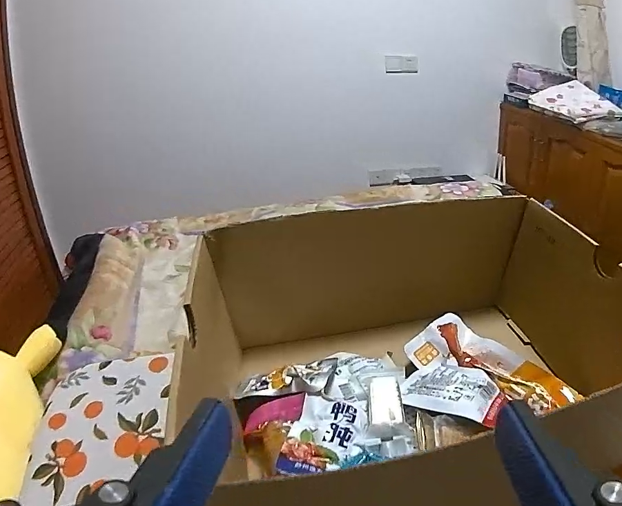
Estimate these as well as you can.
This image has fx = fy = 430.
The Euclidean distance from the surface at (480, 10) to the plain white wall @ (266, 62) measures 1.13 m.
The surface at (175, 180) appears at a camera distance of 2.02 m.
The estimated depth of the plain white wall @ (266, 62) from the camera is 1.84 m.
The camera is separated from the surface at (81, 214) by 1.99 m.
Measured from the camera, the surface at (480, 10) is 1.82 m away.
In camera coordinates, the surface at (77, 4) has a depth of 1.51 m.
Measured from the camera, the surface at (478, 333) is 0.38 m away.
